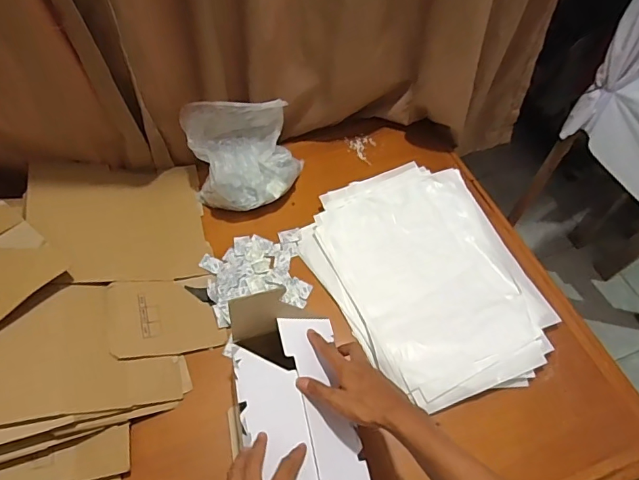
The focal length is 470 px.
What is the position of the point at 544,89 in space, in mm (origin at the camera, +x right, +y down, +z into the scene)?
(893, -601, 1936)

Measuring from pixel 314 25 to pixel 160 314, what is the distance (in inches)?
21.73

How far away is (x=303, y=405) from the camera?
1.917ft

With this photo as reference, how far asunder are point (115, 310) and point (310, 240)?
358mm

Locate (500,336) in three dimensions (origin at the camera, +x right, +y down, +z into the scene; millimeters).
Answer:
(282, 151, 757)

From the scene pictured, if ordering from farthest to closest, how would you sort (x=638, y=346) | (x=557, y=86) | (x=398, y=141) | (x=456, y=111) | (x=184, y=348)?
(x=557, y=86), (x=638, y=346), (x=398, y=141), (x=456, y=111), (x=184, y=348)

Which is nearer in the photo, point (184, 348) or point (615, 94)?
point (184, 348)

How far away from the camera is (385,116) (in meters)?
1.05

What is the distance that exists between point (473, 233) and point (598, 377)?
0.966ft

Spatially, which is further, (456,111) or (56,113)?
(456,111)

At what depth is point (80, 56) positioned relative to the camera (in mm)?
654

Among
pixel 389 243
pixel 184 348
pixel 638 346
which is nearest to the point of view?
pixel 184 348

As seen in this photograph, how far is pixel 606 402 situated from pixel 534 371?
0.359 feet

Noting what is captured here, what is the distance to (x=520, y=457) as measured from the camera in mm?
717

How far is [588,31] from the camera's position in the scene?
1.72 meters

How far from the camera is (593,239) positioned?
1.74 meters

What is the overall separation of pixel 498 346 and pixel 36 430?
682mm

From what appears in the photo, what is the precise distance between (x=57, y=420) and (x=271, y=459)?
310 mm

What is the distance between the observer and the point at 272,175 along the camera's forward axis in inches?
34.95

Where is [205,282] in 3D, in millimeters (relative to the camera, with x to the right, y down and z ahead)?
(-204, 75, 816)

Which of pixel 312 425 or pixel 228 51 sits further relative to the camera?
pixel 228 51

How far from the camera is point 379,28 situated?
0.82 meters

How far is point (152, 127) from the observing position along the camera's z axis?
84.0 centimetres
